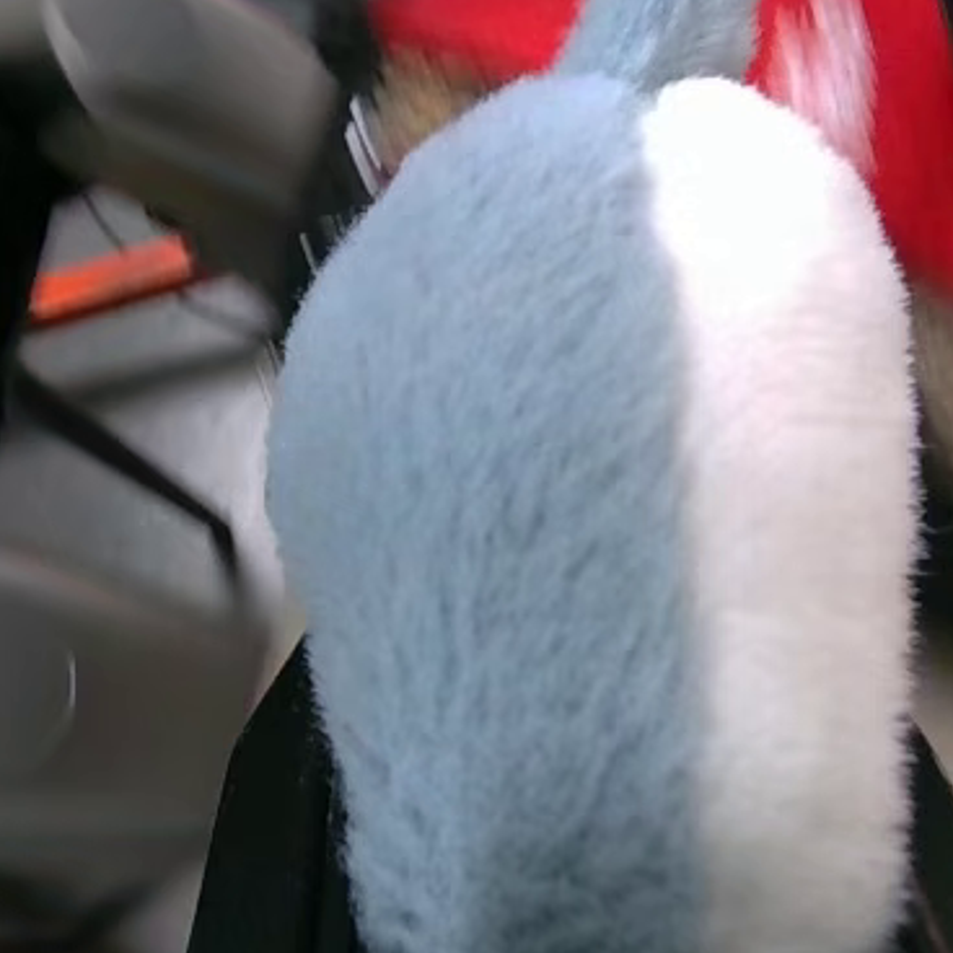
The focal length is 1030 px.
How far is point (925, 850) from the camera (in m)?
0.07
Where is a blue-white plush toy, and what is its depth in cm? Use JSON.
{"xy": [620, 571], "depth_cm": 5.5}
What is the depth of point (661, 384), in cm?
5.5
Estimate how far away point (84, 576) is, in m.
0.28
